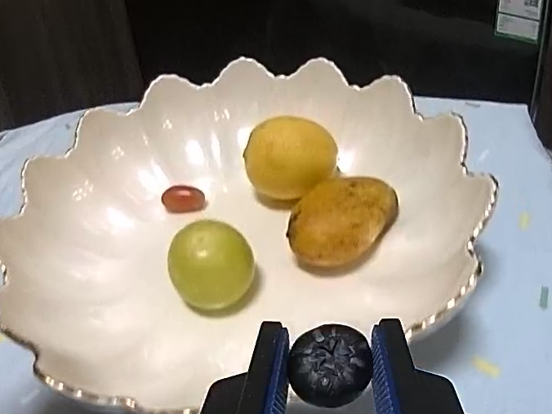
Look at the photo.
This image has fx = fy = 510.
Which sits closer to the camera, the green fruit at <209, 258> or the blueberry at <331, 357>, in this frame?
blueberry
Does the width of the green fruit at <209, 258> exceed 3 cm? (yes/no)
Yes
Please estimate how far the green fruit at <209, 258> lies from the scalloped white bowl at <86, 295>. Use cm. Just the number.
8.9
